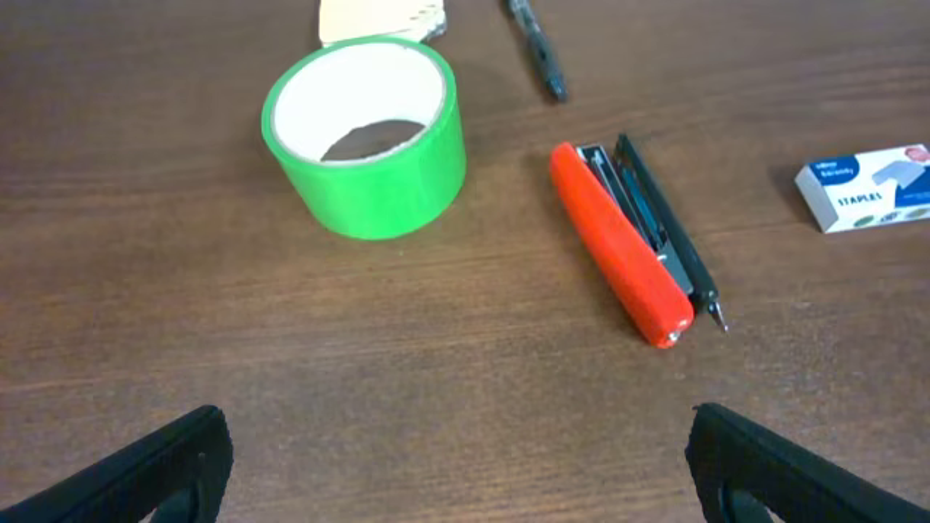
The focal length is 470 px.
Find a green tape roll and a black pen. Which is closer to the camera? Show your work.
Green tape roll: pixel (369, 80), depth ~ 24.7 cm
Black pen: pixel (538, 42), depth ~ 28.5 cm
Comparison: 24.7 < 28.5
Closer to the camera: green tape roll
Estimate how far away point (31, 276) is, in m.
0.240
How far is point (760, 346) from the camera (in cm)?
19.0
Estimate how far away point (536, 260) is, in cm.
21.9
